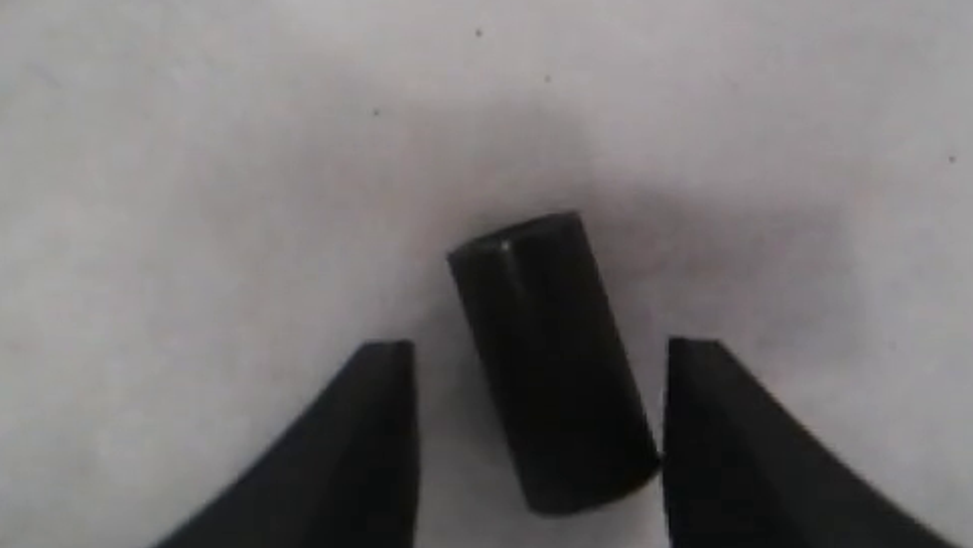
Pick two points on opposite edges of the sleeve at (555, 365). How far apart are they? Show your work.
Physical size ≈ 1.7 cm
Endpoints: (490, 387), (622, 344)
Apparent size = √((622 - 490)² + (387 - 344)²) = 139 px
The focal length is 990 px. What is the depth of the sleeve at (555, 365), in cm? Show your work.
Distance from the camera = focal length · physical size / apparent size = 990 · 1.7 / 139 = 12.1 cm
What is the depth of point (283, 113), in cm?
12.6
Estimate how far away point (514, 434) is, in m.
0.120
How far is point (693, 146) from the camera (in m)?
0.138
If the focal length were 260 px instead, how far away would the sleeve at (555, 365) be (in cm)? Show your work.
Distance from the camera = focal length · physical size / apparent size = 260 · 1.7 / 139 = 3.2 cm
